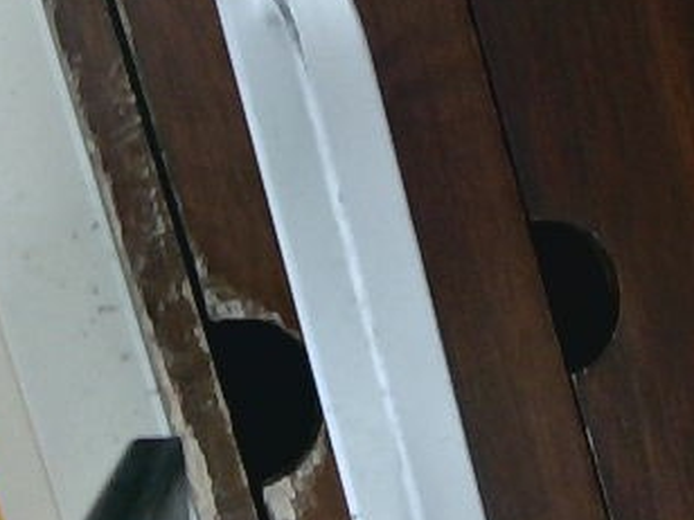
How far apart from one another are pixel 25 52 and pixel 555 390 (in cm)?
14.4

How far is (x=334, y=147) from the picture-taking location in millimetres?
206

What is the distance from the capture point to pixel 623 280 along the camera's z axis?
259 millimetres

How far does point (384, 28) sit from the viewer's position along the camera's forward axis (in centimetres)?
24.3

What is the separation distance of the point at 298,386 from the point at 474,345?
43 millimetres

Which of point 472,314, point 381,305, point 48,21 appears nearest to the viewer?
point 381,305

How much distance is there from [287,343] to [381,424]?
0.028 m

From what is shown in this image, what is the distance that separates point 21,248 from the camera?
0.765ft

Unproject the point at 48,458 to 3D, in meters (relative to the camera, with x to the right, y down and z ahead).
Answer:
(-0.064, 0.042, 0.237)

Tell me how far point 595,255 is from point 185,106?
105 millimetres

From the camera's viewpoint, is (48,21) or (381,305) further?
(48,21)

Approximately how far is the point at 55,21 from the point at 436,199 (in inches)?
3.66

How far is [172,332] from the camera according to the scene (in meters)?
0.235

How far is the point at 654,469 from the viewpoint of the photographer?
264 mm

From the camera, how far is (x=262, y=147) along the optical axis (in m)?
0.233

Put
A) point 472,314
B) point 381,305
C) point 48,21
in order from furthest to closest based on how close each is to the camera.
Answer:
1. point 472,314
2. point 48,21
3. point 381,305

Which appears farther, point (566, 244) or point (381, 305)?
point (566, 244)

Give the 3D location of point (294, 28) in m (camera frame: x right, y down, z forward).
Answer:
(-0.011, -0.046, 0.208)

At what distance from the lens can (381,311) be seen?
0.209 metres

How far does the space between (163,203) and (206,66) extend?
0.032m

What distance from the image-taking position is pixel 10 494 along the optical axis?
236mm

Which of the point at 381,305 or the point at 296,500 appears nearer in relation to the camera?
the point at 381,305

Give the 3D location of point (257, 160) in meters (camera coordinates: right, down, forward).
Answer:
(-0.020, -0.022, 0.237)
